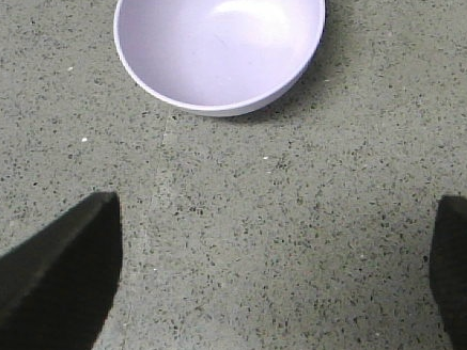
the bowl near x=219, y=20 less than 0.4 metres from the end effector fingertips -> yes
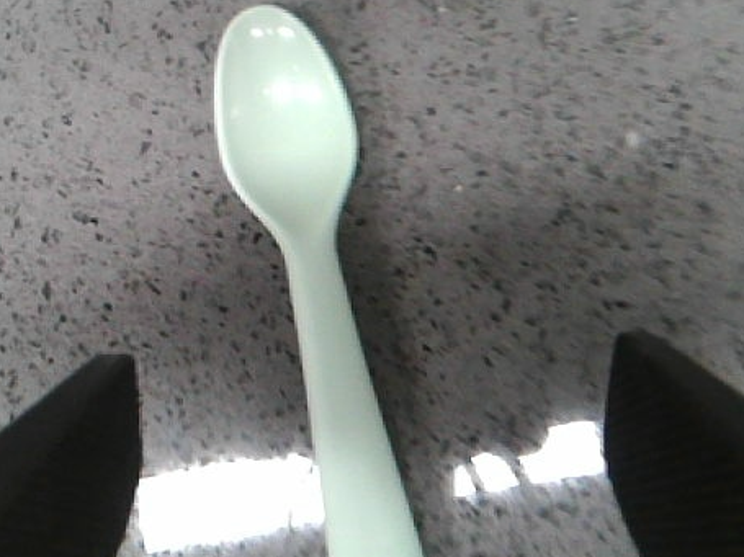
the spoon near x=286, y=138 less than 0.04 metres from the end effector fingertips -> no
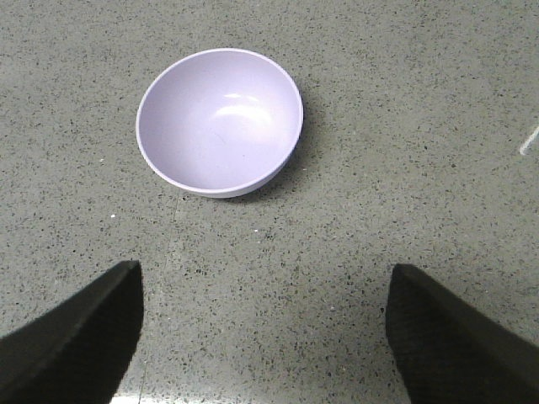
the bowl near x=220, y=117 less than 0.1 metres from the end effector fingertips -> no
